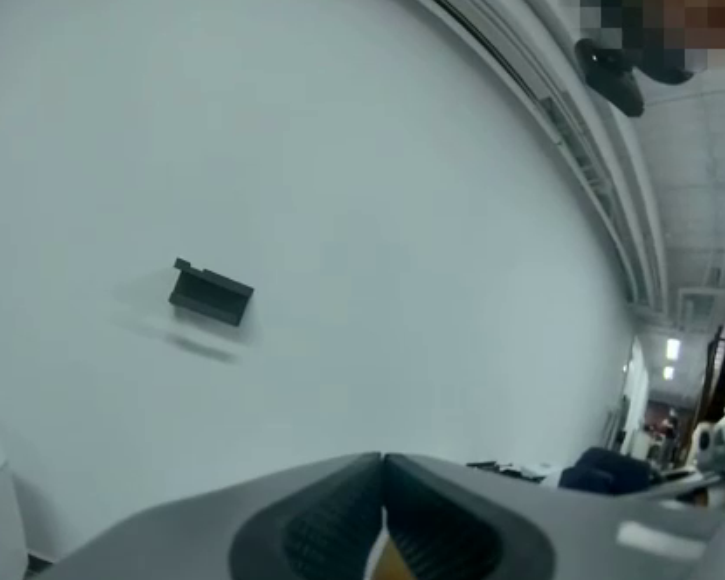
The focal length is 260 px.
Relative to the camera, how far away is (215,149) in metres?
0.60

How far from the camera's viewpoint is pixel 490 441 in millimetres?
1012

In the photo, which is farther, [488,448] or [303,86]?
[488,448]

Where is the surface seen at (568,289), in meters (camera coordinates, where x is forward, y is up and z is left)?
(1.323, 0.036, -1.231)

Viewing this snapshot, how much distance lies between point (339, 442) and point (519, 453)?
3.640ft

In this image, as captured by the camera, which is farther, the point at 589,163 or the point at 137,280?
the point at 589,163

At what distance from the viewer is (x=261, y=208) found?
0.65 meters

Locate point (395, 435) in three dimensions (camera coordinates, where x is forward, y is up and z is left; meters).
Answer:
(0.805, -0.496, -0.109)

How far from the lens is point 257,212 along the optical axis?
2.127ft

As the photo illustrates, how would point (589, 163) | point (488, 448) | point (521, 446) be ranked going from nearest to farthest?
point (488, 448) → point (521, 446) → point (589, 163)

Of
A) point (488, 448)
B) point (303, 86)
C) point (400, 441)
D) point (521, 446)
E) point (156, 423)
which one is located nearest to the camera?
point (156, 423)

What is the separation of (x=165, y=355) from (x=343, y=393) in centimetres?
48.7

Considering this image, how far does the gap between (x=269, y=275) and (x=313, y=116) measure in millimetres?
478

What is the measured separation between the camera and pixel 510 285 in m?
1.05

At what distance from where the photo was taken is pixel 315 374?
70.1cm

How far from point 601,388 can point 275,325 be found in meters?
2.69

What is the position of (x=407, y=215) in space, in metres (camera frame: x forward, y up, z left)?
(0.834, 0.242, -0.144)

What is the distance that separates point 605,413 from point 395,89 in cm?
317.4

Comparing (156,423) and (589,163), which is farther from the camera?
(589,163)

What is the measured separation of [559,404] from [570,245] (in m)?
1.02

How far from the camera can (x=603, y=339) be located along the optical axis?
1663mm

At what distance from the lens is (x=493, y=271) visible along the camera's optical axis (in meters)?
1.00

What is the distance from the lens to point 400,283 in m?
0.82
